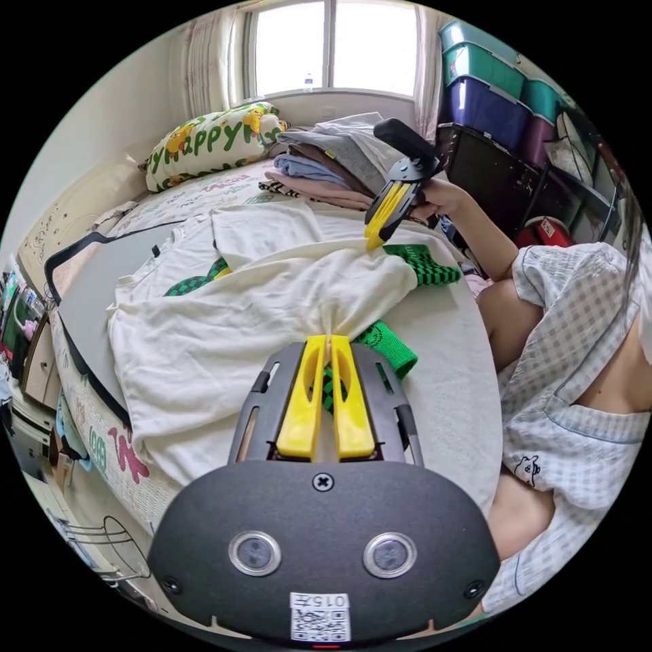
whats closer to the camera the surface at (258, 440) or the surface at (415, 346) surface at (258, 440)
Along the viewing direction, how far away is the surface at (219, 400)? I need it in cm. 17.0
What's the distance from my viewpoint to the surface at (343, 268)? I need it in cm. 24.2
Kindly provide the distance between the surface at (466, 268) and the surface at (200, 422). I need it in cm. 100.8
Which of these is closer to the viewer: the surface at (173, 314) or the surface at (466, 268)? surface at (173, 314)
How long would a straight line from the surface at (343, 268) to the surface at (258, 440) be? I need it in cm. 22.4
